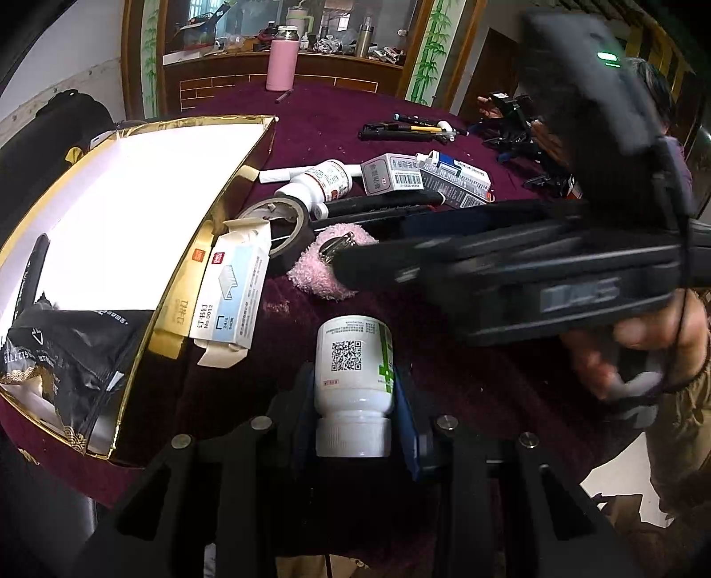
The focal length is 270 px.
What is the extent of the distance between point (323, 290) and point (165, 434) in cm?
11.6

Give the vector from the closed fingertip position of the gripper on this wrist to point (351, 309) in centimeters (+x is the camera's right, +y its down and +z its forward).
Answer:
(-0.2, -2.9, 3.6)

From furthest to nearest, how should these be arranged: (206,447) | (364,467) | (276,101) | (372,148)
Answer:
(276,101) → (372,148) → (364,467) → (206,447)

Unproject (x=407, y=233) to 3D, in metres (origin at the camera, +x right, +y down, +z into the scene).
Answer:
(0.036, -0.044, 0.178)

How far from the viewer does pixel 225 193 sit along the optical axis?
14.8 centimetres

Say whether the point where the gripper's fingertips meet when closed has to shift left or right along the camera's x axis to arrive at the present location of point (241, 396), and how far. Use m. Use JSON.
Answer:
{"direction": "left", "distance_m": 0.056}

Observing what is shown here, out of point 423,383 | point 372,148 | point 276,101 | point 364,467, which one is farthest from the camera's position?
point 276,101

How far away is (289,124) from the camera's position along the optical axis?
350mm

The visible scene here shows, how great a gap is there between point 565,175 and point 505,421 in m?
0.492

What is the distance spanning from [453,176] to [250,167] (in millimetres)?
212

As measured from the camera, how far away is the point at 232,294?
13.2cm

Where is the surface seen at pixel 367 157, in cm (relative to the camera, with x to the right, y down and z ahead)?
(1.6, -18.0, 31.5)

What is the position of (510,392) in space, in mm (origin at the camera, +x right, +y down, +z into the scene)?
(102, 61, 151)

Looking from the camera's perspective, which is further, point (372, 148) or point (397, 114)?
point (397, 114)

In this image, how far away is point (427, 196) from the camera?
0.817 ft

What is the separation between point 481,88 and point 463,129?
4.416 meters

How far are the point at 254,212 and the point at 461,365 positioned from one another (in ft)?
0.564

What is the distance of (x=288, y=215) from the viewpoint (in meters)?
0.177

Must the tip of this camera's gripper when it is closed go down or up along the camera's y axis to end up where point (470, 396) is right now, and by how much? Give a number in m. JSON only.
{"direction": "down", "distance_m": 0.022}

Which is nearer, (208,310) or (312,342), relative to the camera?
(208,310)

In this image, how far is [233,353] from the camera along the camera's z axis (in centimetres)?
12.4

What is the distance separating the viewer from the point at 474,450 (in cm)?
6.4

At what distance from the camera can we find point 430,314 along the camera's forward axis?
0.578 ft

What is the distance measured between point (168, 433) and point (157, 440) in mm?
12

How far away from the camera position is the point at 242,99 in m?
0.422

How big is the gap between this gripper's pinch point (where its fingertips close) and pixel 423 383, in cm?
4.3

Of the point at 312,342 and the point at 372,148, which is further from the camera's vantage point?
the point at 372,148
